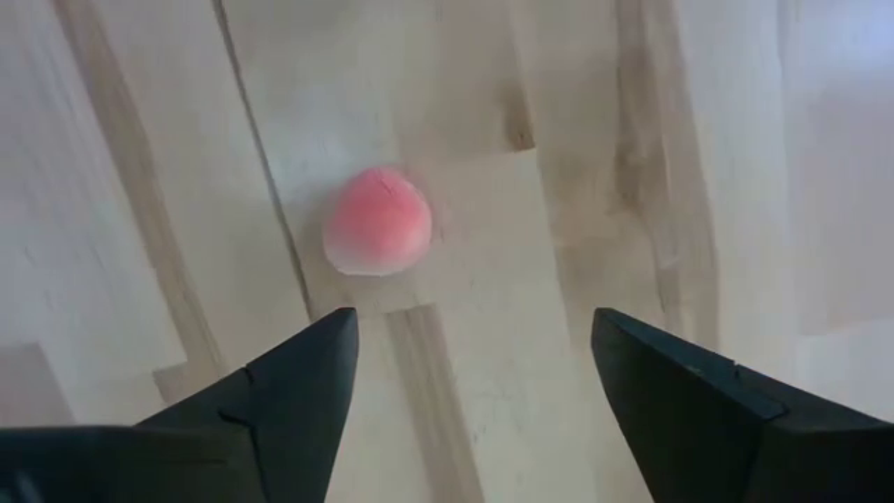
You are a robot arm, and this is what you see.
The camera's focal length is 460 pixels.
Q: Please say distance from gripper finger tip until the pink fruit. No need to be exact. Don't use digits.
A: six centimetres
